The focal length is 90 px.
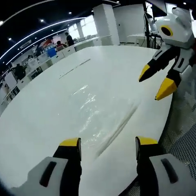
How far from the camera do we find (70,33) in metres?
4.346

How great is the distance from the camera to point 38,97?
0.440 m

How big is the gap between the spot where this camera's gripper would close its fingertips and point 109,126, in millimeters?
88

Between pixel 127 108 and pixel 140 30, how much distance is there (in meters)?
4.634

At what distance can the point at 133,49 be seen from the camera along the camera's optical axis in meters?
0.656

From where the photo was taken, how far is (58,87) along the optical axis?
43.6cm

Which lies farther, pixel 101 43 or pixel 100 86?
pixel 101 43

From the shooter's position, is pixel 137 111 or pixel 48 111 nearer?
pixel 137 111

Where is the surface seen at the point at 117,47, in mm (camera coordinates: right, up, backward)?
(193, 535, -788)

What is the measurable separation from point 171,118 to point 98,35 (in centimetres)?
504.5

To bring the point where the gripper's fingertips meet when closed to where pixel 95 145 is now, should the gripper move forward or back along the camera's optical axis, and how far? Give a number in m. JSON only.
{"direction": "forward", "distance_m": 0.058}

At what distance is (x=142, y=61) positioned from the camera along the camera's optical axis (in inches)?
16.64

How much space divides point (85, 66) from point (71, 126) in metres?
0.421

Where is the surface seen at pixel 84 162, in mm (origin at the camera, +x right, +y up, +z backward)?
(-35, -144, -154)

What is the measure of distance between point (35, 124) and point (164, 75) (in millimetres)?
594

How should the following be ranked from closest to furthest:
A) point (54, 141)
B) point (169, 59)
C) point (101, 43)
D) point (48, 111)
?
point (169, 59)
point (54, 141)
point (48, 111)
point (101, 43)

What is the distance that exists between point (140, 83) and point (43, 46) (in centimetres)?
637.4

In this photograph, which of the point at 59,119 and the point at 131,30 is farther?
the point at 131,30

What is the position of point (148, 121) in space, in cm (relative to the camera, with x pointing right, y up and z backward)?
(12.6, -6.0, -18.3)

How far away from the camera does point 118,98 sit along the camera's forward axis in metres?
0.269

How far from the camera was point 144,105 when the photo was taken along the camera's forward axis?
222 mm

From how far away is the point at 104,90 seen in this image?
1.037 ft

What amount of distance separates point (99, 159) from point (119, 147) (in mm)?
51

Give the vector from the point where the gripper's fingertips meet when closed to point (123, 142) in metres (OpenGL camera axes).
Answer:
(0.045, -0.048, -0.045)

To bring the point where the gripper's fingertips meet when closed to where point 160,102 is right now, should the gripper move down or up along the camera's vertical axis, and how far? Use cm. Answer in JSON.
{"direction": "up", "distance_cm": 3.7}

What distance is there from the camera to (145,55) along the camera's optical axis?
0.494m

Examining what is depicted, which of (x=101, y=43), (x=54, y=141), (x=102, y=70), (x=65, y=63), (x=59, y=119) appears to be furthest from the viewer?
(x=101, y=43)
